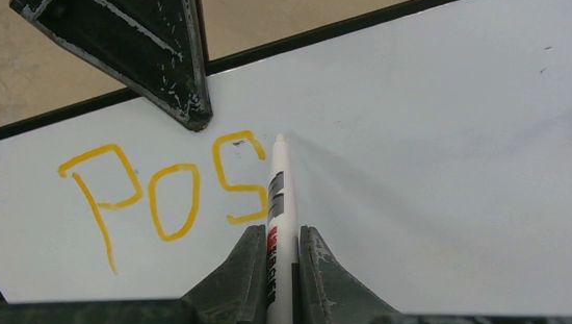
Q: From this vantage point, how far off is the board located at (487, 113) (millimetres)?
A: About 207 millimetres
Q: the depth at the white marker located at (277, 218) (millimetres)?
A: About 143 millimetres
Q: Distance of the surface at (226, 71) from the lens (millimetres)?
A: About 199 millimetres
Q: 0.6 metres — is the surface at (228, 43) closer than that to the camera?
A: Yep
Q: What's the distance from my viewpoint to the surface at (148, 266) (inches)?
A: About 9.0 inches
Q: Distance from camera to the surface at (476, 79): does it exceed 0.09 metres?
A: Yep
